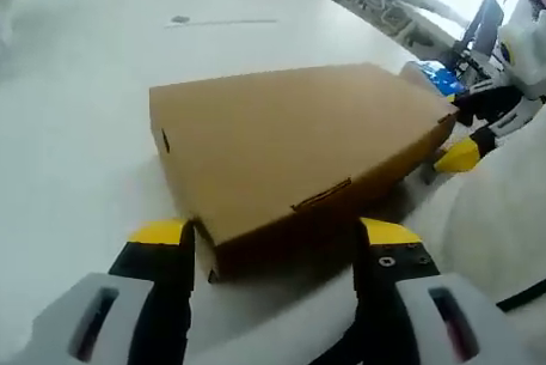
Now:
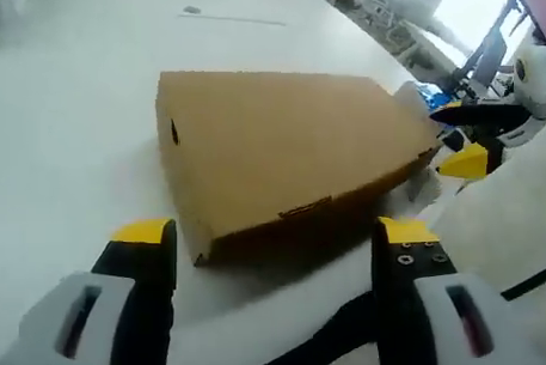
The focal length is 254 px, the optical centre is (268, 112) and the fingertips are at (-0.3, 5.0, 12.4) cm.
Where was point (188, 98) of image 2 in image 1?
[179, 109]
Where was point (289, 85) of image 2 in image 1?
[285, 82]
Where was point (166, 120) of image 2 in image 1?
[159, 133]
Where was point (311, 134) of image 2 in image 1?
[312, 133]
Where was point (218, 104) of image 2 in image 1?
[208, 114]
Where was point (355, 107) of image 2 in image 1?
[357, 96]
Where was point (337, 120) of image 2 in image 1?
[339, 113]
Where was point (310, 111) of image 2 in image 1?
[308, 109]
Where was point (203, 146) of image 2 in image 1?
[196, 155]
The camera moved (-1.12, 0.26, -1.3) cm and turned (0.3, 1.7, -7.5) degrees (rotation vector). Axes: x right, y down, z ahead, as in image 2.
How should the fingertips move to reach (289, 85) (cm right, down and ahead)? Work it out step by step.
Same point in image 1: (285, 82)
Lens distortion: small
Without the rotation = (285, 82) rotated by (-0.3, -1.7, 7.5) degrees = (281, 85)
Shift in x = 281 - 289 = -8 px, too small to triangulate
Depth by eye ≈ 26.5 cm
Right of the camera = (x - centre x) · depth / focal length = (289 - 268) · 26.5 / 254 = 2.2 cm
Down from the camera = (y - centre y) · depth / focal length = (85 - 112) · 26.5 / 254 = -2.8 cm
Offset = (right, down, depth) - fingertips = (2.2, -2.8, 26.5) - (-0.3, 5.0, 12.4) = (2.5, -7.8, 14.1) cm
Between the fingers? no
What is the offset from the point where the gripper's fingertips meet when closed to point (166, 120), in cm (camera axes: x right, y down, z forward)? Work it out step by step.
Same point in image 1: (159, 133)
Lens distortion: too large to triangulate
Depth by eye ≈ 19.3 cm
Right of the camera ≈ -8.3 cm
Down from the camera ≈ 0.6 cm
Offset = (right, down, depth) - fingertips = (-8.3, 0.6, 19.3) - (-0.3, 5.0, 12.4) = (-8.0, -4.4, 6.9) cm
Between the fingers? no
